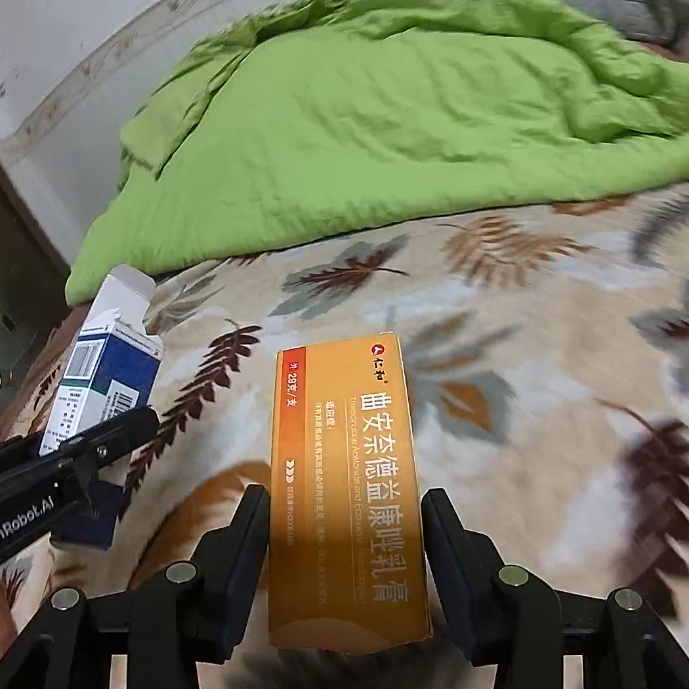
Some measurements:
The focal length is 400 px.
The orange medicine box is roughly 4.4 cm across.
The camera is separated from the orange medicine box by 12.2 cm.
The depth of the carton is 16.6 cm.
